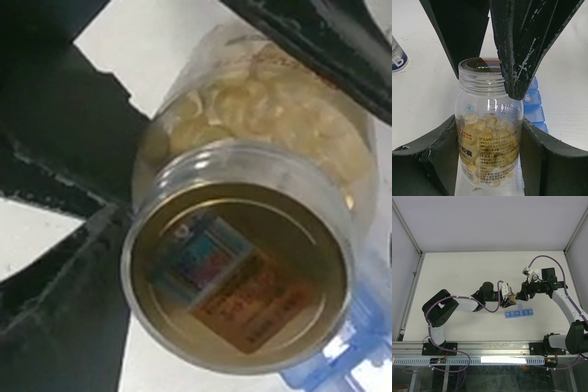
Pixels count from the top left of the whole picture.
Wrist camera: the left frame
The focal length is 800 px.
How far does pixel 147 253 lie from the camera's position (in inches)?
5.32

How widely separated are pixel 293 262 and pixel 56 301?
4.4 centimetres

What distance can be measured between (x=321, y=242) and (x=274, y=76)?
0.045 meters

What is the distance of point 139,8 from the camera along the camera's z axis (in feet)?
1.104

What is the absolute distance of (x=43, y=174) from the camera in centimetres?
17.0

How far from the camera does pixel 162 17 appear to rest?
0.331 metres

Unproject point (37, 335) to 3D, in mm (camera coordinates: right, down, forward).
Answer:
(-17, 15, 92)

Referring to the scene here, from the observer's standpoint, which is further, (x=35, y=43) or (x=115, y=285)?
(x=35, y=43)

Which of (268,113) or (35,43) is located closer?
(268,113)

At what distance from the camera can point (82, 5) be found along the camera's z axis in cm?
20.0

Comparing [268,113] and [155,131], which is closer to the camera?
[268,113]

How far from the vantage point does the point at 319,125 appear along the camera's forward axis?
0.150 m

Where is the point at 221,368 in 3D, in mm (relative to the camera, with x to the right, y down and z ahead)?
(5, 30, 142)

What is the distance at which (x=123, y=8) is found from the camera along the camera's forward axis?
0.340 meters

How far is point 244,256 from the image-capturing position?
13.1cm

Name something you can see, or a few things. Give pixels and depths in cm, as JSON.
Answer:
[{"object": "foil seal", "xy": [236, 272], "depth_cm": 13.3}]

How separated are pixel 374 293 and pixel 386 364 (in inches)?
1.13

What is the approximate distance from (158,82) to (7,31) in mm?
146
